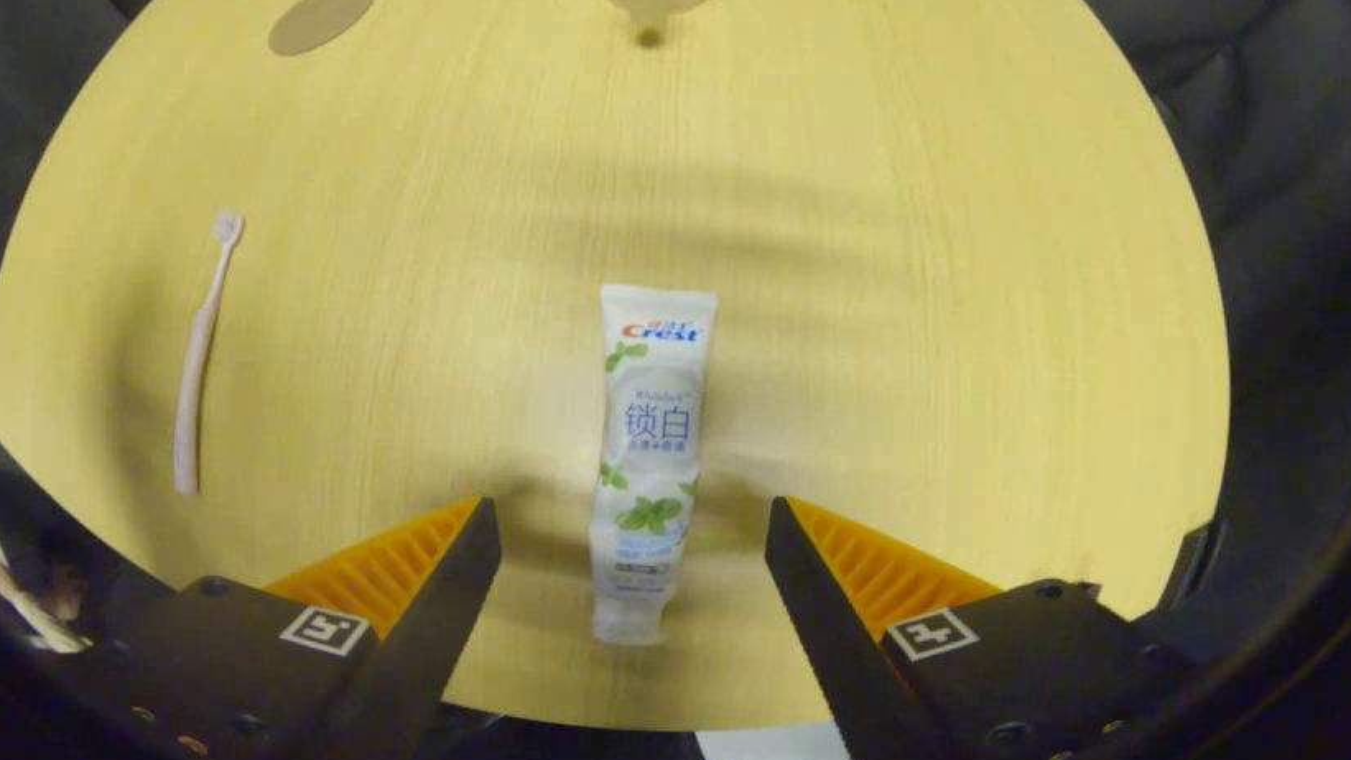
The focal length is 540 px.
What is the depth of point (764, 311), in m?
0.198
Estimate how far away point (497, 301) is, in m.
0.207
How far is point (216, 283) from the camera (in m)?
0.217
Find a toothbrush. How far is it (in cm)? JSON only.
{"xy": [231, 219], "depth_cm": 23.0}
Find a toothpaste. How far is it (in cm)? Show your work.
Location: (655, 323)
Edge pixels: (601, 463), (698, 468)
Size in the image = sqrt((698 - 601)^2 + (468 - 463)^2) = 97 px
True size: about 3.2 cm
Depth = focal length * true size / size in the image = 540 * 3.2 / 97 = 17.8 cm
